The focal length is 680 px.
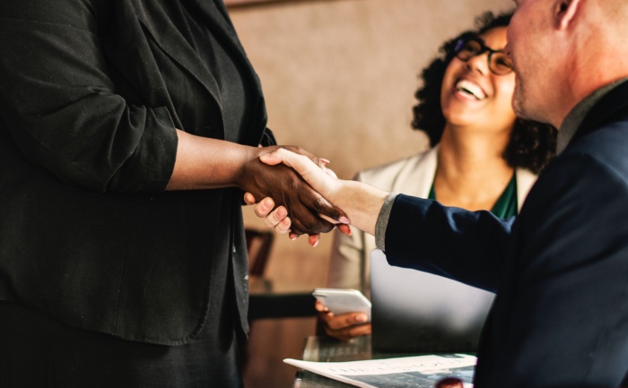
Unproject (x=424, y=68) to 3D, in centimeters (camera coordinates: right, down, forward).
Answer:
(34, -39, 210)

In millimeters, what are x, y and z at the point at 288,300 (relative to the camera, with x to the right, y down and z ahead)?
(-89, 371, 2348)

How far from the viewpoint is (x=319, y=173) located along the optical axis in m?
1.40

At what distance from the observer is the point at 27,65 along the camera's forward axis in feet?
3.34

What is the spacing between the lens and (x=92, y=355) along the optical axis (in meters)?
1.11

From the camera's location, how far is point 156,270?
1.13 m

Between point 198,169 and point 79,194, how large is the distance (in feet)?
0.64

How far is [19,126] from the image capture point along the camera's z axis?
41.9 inches

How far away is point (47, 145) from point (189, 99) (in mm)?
250

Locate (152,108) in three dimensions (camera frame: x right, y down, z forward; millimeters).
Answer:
(-268, -142, 1123)

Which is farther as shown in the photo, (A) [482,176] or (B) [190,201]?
(A) [482,176]

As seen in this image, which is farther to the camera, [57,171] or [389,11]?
[389,11]

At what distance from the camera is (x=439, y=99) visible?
2061 millimetres

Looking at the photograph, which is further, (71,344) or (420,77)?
(420,77)

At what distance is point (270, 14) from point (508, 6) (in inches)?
30.2

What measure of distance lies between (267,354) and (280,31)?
3.97ft

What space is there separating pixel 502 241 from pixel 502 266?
0.15 feet

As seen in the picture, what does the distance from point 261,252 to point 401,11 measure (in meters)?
0.92

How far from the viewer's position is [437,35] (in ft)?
6.86

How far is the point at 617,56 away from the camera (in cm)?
90

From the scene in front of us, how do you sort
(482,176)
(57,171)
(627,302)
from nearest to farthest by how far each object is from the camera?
(627,302), (57,171), (482,176)

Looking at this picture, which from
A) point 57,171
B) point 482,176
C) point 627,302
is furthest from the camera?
point 482,176

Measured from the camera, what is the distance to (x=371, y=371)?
43.3 inches
